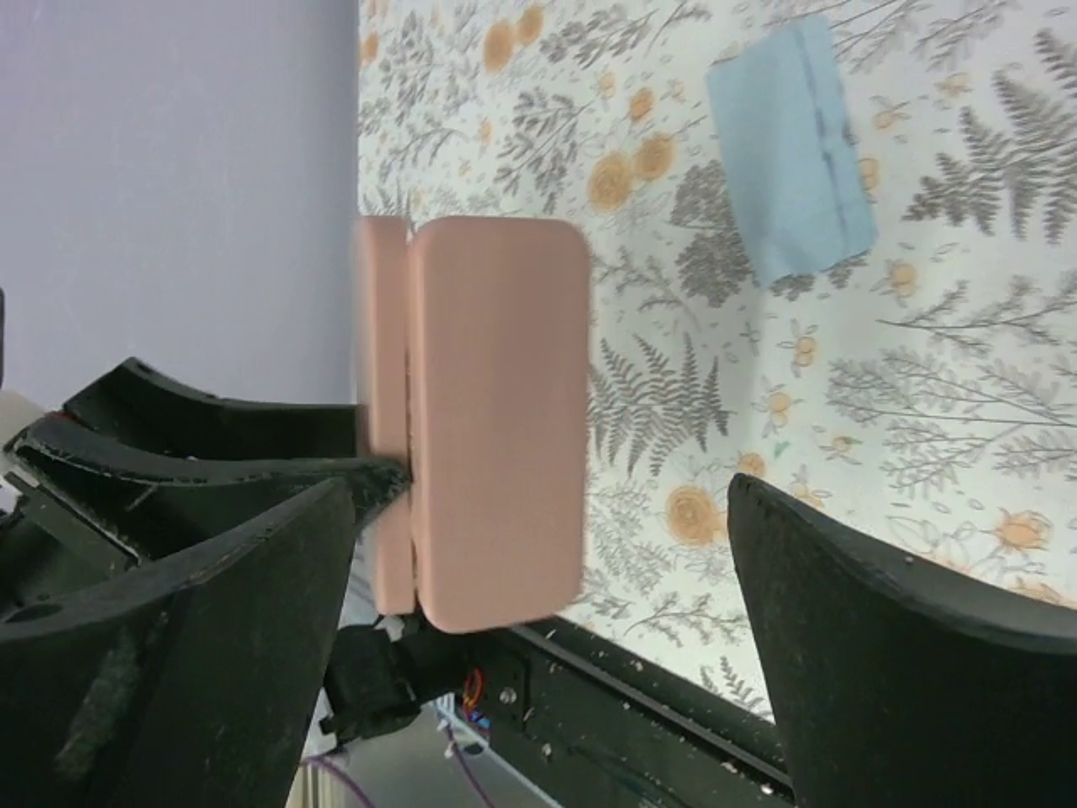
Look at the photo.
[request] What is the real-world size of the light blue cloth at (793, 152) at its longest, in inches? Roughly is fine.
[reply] It's 6 inches long.
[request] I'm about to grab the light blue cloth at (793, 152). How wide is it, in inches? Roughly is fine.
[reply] Roughly 3 inches.
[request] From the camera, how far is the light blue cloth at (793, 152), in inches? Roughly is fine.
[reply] Roughly 14 inches.
